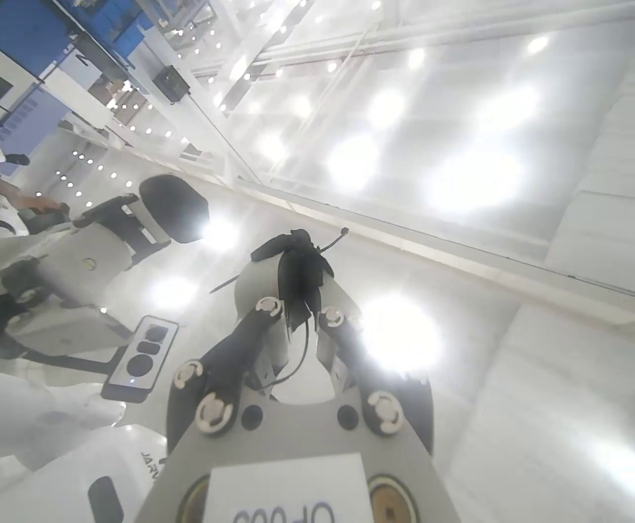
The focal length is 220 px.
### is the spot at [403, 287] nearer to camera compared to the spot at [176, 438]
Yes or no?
no

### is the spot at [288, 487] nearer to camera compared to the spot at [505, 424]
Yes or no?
yes

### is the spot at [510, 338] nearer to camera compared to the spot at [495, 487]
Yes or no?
no

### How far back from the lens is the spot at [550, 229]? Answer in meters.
Approximately 2.00 meters.

